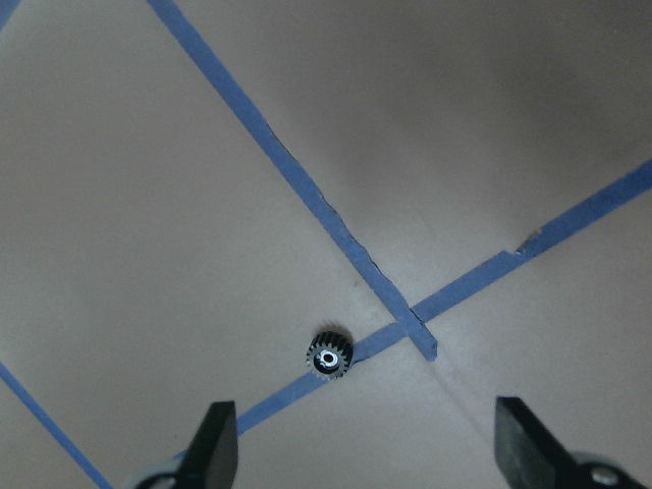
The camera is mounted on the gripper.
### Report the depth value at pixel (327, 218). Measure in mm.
219

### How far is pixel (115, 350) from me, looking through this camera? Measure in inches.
10.8

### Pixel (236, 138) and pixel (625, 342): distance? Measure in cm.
19.5

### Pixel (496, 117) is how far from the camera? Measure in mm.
189

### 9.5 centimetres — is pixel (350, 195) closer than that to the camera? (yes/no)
no

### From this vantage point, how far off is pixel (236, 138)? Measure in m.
0.218

